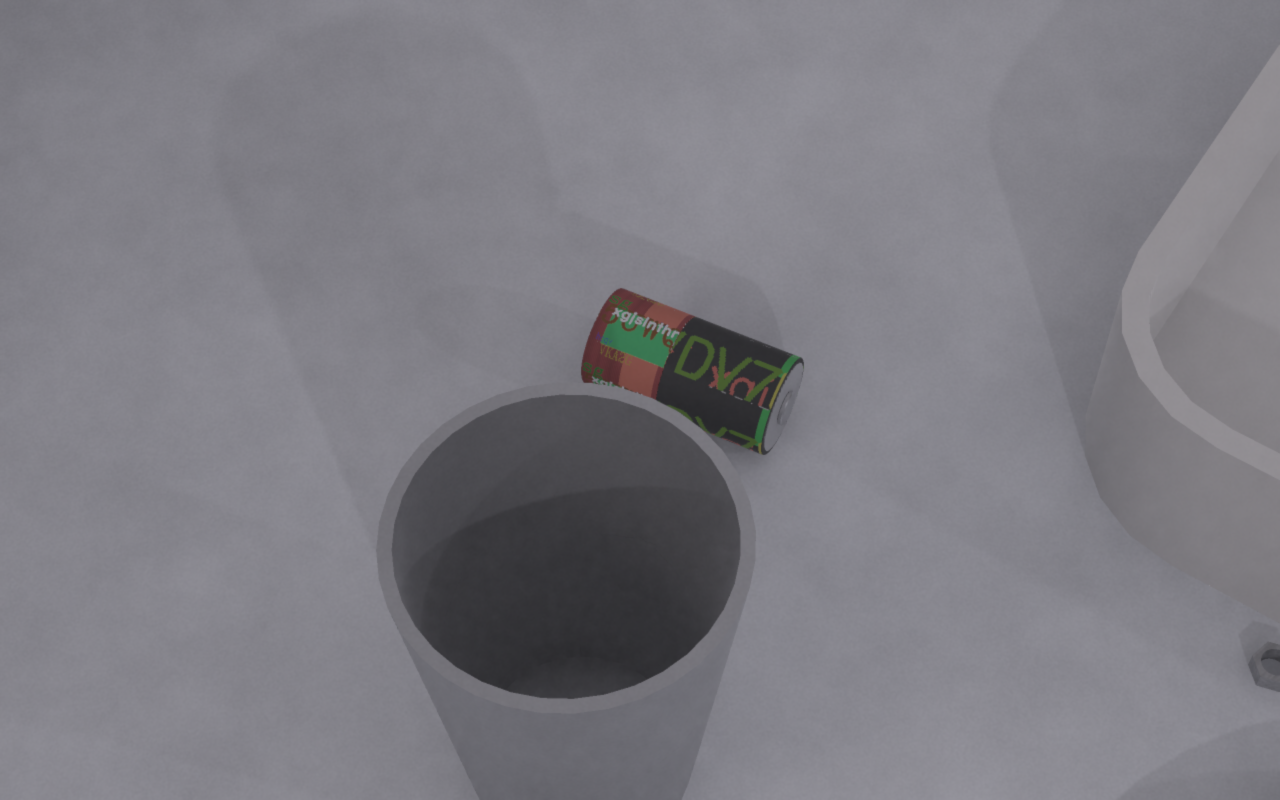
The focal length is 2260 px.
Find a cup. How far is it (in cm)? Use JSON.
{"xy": [569, 588], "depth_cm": 51.0}
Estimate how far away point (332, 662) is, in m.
0.536
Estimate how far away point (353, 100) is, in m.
0.631
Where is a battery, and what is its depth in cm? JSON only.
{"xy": [694, 369], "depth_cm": 55.1}
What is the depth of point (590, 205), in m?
0.610
